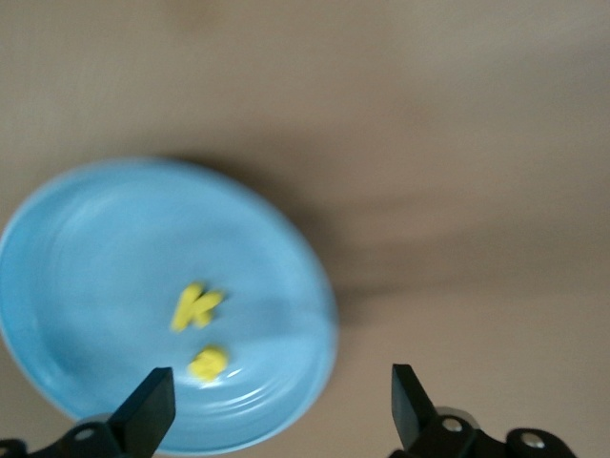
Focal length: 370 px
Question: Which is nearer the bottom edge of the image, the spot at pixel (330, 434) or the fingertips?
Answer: The spot at pixel (330, 434)

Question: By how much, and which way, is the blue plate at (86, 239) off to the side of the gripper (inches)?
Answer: 4.7 inches left

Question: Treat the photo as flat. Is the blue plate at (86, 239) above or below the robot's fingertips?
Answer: Above

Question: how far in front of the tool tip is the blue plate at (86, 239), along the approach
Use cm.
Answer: Approx. 5.5 centimeters

